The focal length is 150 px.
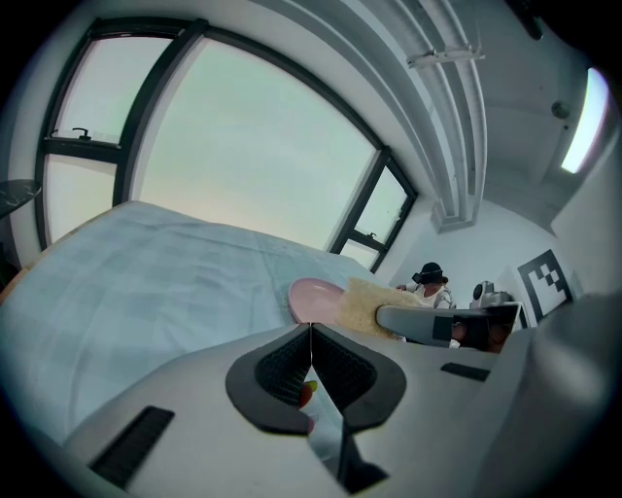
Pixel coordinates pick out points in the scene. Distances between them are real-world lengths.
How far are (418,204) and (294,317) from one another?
83.59 inches

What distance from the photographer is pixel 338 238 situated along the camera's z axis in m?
1.38

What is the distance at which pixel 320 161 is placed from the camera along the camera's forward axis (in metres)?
1.01

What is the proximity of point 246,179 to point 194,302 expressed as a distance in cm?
86.3

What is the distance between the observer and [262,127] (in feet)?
2.39

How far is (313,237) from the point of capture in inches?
52.14

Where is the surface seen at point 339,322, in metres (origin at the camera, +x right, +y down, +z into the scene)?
(0.034, 0.084, 0.160)

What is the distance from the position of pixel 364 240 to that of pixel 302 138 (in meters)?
1.20

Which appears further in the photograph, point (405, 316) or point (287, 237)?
point (287, 237)

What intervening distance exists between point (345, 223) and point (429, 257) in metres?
1.96

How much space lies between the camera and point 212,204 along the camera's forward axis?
2.671ft

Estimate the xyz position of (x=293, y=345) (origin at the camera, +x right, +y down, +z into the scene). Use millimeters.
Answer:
(-10, 55, 76)

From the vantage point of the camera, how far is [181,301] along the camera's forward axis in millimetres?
199

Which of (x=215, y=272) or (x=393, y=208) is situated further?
(x=393, y=208)

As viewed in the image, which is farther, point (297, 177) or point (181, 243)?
point (297, 177)

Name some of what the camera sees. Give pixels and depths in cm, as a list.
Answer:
- sponge (372, 303): 15.5 cm

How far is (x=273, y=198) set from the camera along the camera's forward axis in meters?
0.99

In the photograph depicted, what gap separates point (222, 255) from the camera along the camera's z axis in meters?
0.39
